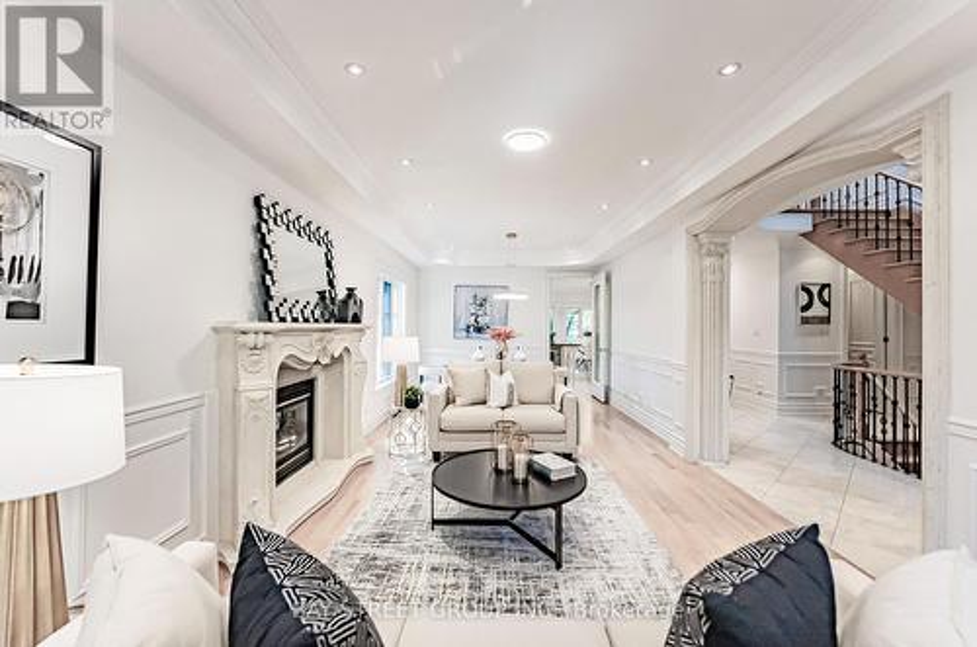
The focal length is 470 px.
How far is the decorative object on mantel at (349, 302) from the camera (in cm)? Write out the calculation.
Edges: (349, 286), (349, 323)
Real size ≈ 33.8 cm
Apparent size = 323 - 286 = 37 px
Distance = focal length * real size / apparent size = 470 * 33.8 / 37 = 429.4 cm
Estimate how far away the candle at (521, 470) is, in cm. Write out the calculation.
Edges: (520, 452), (520, 483)
Real size ≈ 19.3 cm
Apparent size = 483 - 452 = 31 px
Distance = focal length * real size / apparent size = 470 * 19.3 / 31 = 292.6 cm
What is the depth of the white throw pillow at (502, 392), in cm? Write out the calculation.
Edges: (500, 373), (500, 408)
Real size ≈ 34.4 cm
Apparent size = 408 - 373 = 35 px
Distance = focal length * real size / apparent size = 470 * 34.4 / 35 = 461.9 cm
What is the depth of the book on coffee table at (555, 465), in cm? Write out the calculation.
Edges: (529, 458), (575, 475)
Real size ≈ 30.6 cm
Apparent size = sqrt((575 - 529)^2 + (475 - 458)^2) = 49 px
Distance = focal length * real size / apparent size = 470 * 30.6 / 49 = 293.5 cm
